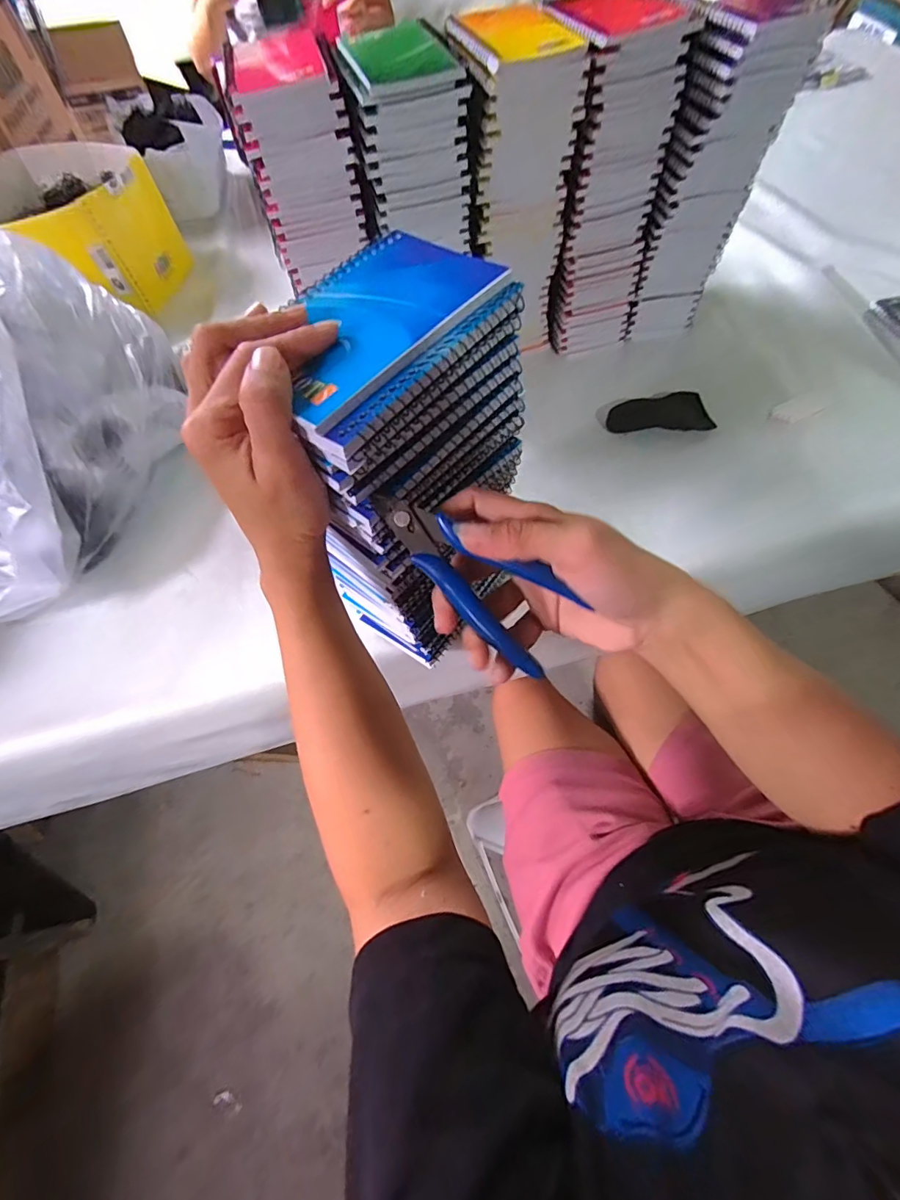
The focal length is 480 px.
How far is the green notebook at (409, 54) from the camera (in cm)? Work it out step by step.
Endpoints: (347, 70), (448, 46)
Physical size ~ 8.7 cm
Size in the image = sqrt((448 - 347)**2 + (70 - 46)**2) = 104 px
Depth = focal length * physical size / size in the image = 480 * 8.7 / 104 = 40.2 cm
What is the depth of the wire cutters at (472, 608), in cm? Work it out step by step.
Endpoints: (375, 499), (543, 677)
Physical size ~ 12.1 cm
Size in the image = sqrt((543 - 375)**2 + (677 - 499)**2) = 245 px
Depth = focal length * physical size / size in the image = 480 * 12.1 / 245 = 23.7 cm
